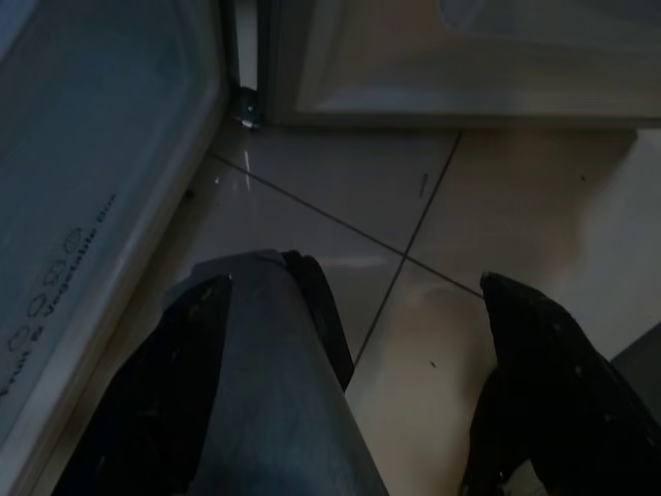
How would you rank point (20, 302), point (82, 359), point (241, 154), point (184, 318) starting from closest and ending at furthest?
point (184, 318) → point (20, 302) → point (82, 359) → point (241, 154)

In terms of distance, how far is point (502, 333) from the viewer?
10.2 cm

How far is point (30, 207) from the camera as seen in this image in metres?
0.236

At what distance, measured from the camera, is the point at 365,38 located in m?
0.328

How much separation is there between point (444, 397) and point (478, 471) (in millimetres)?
84

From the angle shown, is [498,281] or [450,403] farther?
[450,403]

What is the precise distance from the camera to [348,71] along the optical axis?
37.4cm

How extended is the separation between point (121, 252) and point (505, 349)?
360mm

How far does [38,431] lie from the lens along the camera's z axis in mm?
355

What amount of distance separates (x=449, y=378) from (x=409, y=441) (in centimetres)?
8.3

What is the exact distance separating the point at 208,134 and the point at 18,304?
23.6 centimetres

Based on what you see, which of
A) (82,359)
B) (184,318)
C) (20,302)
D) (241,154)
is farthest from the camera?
(241,154)

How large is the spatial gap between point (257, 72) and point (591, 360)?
1.264 feet

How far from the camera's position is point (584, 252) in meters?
0.521

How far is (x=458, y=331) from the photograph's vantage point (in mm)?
491

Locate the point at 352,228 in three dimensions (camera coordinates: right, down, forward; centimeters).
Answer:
(2.1, -2.0, 50.0)

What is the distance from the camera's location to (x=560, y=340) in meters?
0.079

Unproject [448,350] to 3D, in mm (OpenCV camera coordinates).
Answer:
(132, 121, 484)

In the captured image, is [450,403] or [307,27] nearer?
[307,27]

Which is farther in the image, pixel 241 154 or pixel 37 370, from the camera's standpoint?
pixel 241 154

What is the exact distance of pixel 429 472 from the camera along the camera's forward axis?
45.5 centimetres

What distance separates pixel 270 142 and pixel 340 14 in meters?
0.223

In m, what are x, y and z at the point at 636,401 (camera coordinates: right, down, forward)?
(0.050, 0.026, 0.069)
